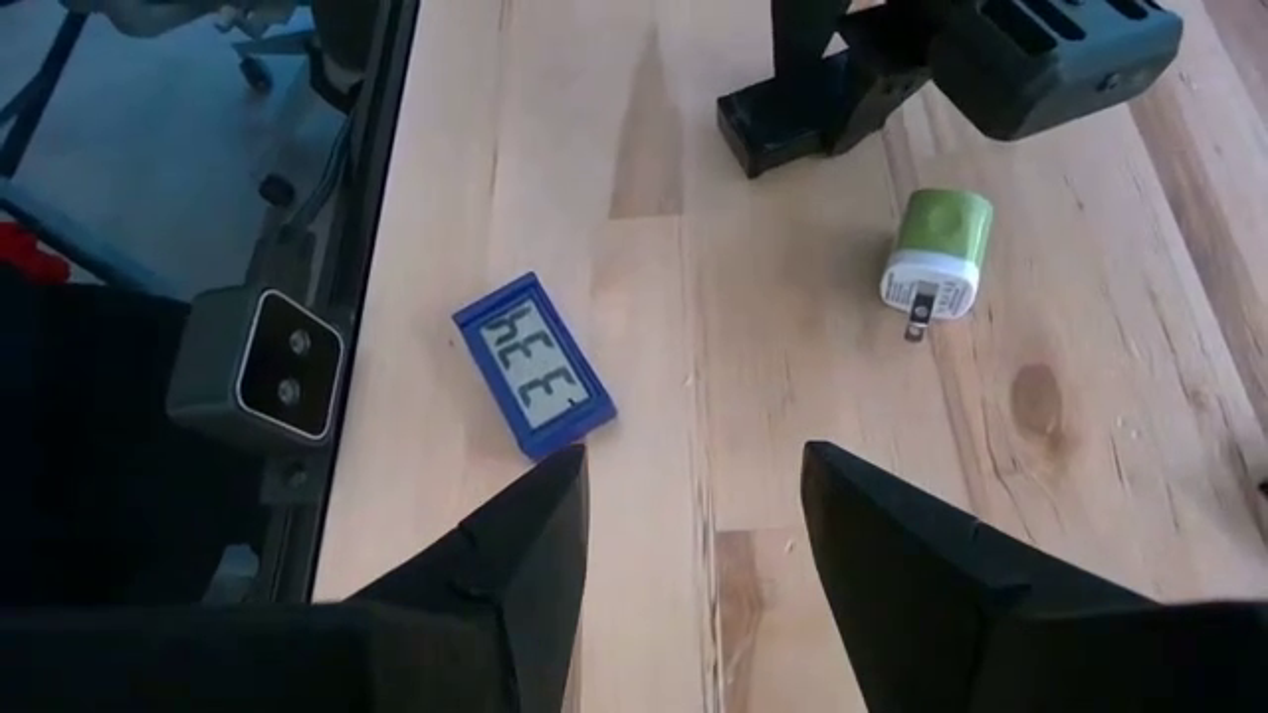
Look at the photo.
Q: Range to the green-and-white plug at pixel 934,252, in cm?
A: ~21.0 centimeters
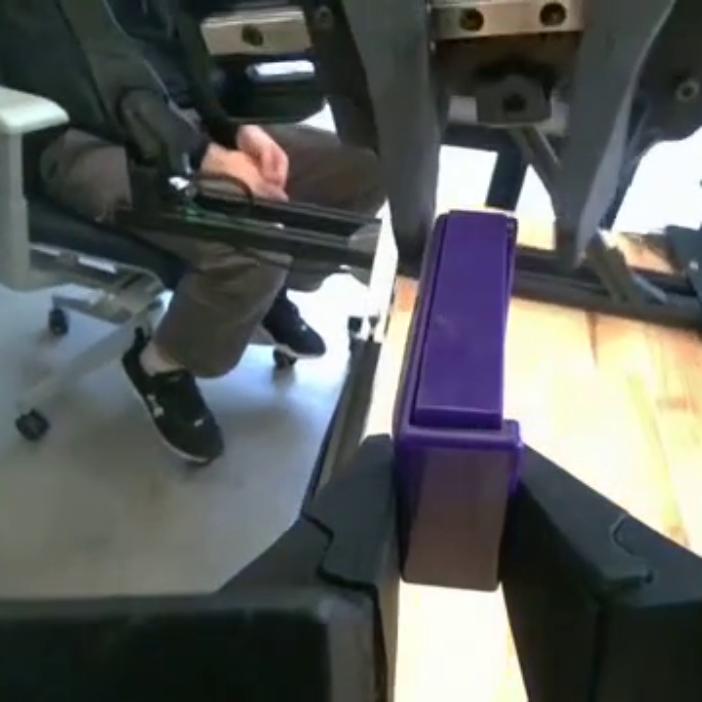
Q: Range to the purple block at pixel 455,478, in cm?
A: ~8.2 centimeters
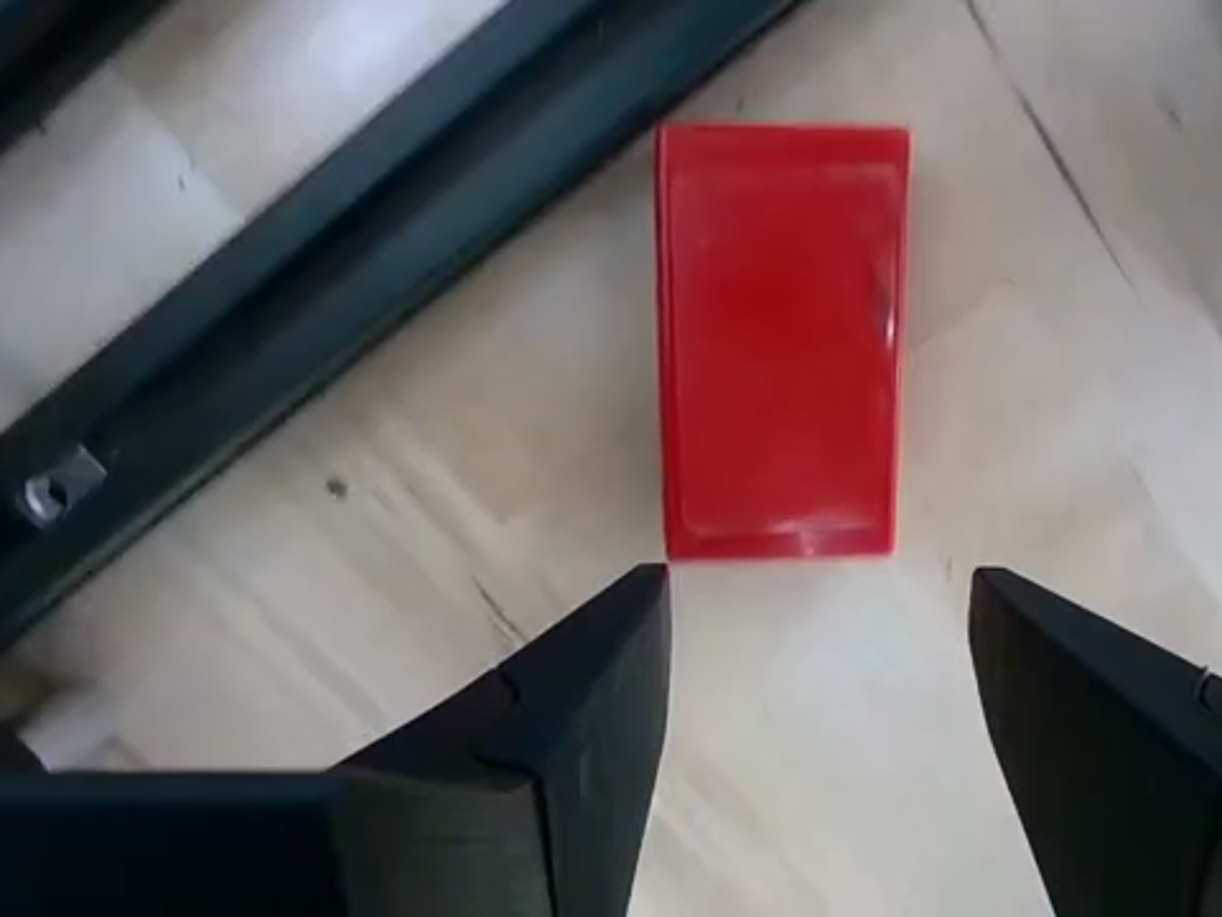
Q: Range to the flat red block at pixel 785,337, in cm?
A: ~11.9 centimeters
